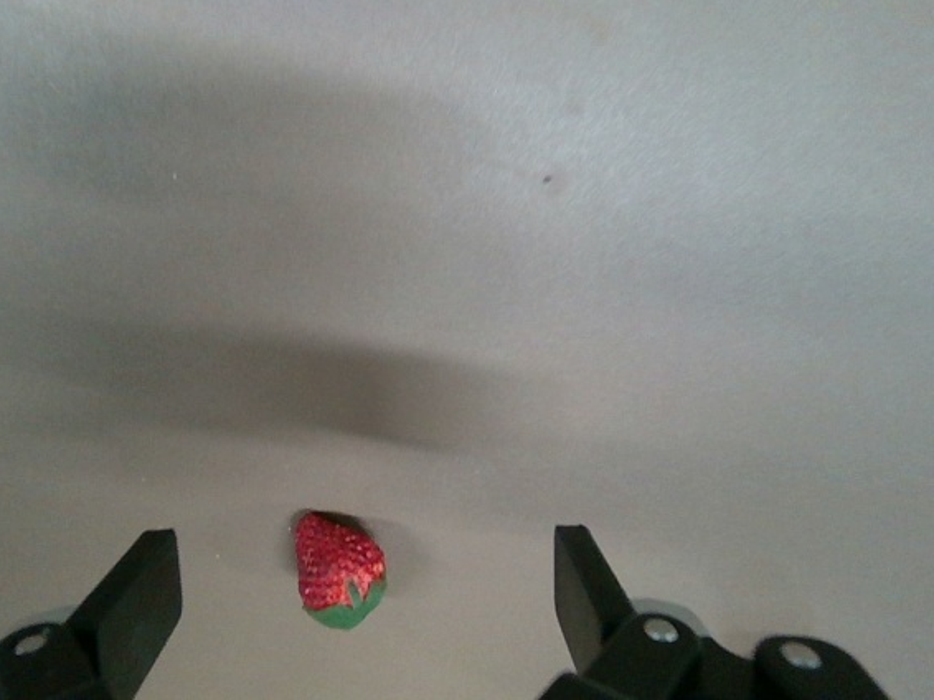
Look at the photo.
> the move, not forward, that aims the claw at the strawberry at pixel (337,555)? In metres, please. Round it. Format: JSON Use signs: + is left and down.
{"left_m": 0.01, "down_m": 0.03}
